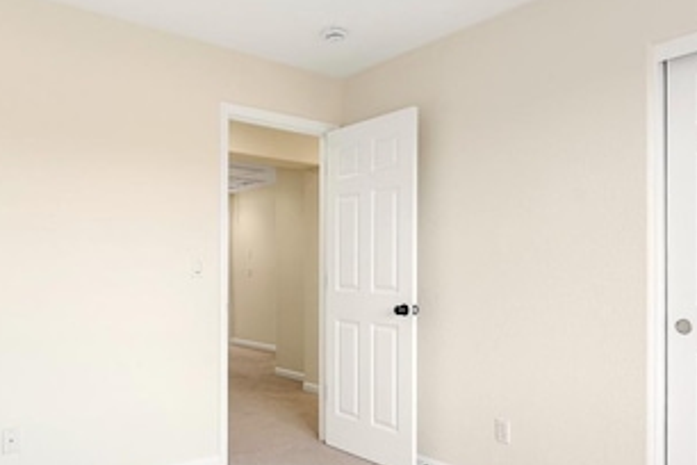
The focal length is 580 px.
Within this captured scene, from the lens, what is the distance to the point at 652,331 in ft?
8.47

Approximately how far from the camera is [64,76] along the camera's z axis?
298 centimetres

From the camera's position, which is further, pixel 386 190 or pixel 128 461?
pixel 386 190

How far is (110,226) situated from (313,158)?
283 centimetres

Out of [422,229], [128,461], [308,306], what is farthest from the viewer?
[308,306]

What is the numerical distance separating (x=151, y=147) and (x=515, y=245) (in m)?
2.05

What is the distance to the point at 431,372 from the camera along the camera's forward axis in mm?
3466

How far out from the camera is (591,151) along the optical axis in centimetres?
281

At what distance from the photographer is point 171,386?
10.7 feet

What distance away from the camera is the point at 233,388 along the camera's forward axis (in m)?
5.74

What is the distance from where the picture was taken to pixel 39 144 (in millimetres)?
2864

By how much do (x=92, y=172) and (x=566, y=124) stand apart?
2397mm

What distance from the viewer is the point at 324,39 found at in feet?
11.6

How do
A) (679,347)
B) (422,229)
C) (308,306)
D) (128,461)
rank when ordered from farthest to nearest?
(308,306)
(422,229)
(128,461)
(679,347)

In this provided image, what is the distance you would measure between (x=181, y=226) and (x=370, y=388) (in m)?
1.55

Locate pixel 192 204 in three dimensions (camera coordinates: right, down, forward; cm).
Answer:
(-93, -15, 340)

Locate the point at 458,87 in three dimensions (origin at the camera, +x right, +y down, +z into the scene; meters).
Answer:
(0.61, -0.80, 3.43)

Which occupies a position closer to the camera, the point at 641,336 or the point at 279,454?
the point at 641,336

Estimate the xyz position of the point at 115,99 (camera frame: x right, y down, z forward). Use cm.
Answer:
(-127, -70, 314)

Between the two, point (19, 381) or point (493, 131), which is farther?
point (493, 131)

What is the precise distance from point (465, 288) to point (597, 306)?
0.75 m

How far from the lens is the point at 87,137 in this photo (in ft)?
9.95

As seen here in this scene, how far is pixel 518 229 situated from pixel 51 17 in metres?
2.61
